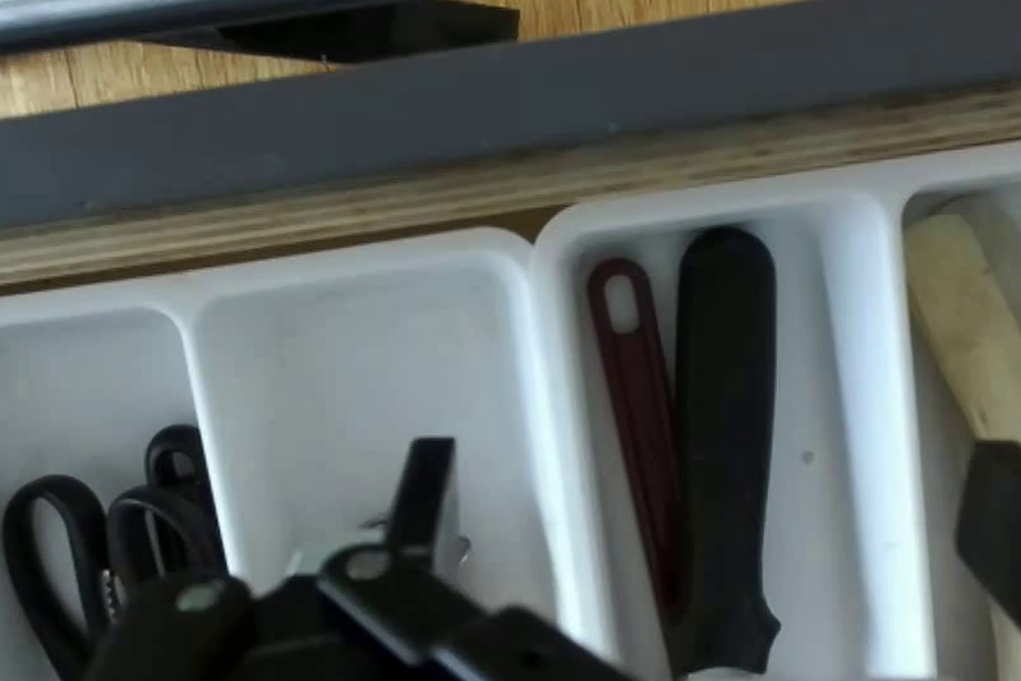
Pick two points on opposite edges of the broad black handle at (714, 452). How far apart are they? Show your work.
Real size ≈ 2.7 cm
Edge pixels: (680, 452), (769, 452)
Apparent size = 769 - 680 = 89 px
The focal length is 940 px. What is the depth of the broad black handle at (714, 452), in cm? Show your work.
Depth = focal length × real size / apparent size = 940 × 2.7 / 89 = 28.5 cm
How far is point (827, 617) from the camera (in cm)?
30.1
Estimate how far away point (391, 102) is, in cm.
18.6
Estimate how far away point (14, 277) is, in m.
0.236
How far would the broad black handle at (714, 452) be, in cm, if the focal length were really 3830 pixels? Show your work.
Depth = focal length × real size / apparent size = 3830 × 2.7 / 89 = 116.2 cm
